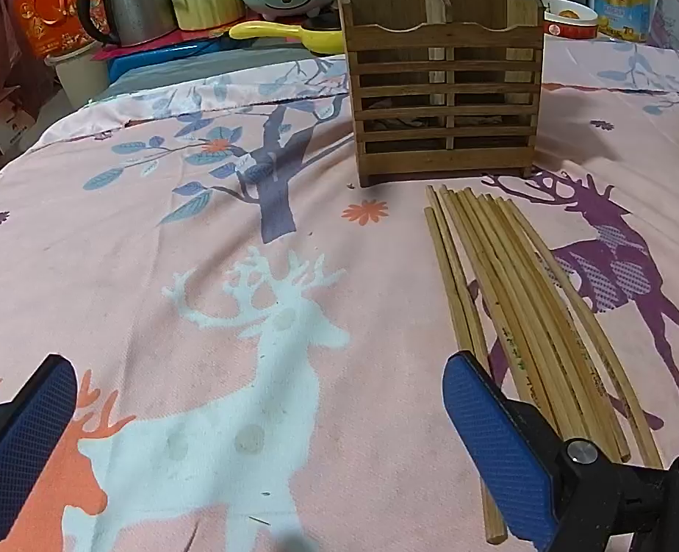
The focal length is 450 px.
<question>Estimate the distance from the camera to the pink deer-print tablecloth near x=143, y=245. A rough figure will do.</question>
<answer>About 0.29 metres.</answer>
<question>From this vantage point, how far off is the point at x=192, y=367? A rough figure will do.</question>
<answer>Somewhere near 0.21 metres.</answer>
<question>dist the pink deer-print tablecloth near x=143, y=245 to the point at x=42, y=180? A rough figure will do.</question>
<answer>0.20 metres or so.</answer>
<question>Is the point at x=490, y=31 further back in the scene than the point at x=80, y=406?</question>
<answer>yep</answer>
